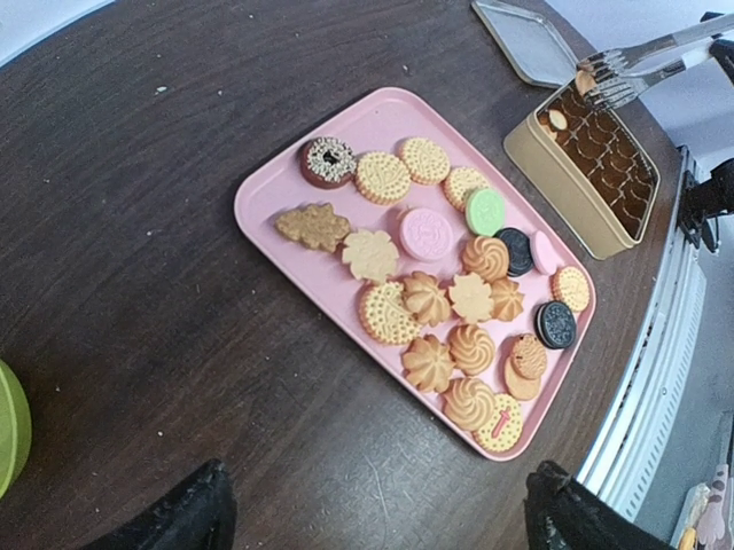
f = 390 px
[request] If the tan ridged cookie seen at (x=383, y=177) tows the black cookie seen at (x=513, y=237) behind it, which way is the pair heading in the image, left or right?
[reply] left
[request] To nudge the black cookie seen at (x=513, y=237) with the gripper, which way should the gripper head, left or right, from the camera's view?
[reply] right
